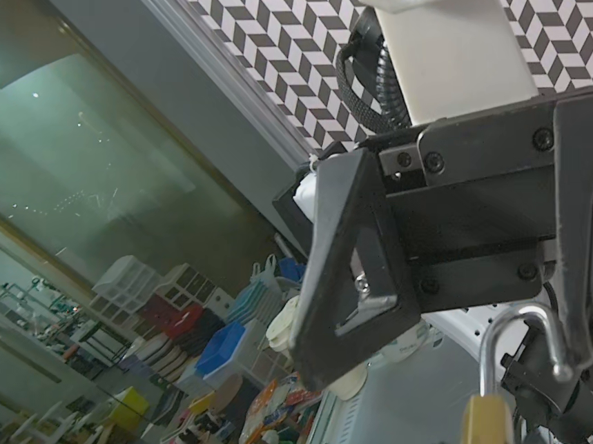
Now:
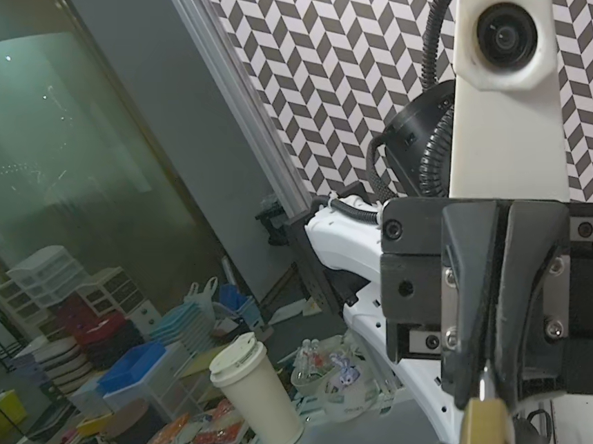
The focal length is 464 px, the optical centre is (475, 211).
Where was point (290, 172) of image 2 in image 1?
[292, 132]
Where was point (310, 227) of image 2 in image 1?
moved
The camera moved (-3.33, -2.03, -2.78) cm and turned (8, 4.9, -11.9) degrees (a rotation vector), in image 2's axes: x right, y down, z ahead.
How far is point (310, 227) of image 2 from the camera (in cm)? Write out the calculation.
Same point in image 1: it moved, so can't triangulate
Estimated depth ≈ 47.5 cm
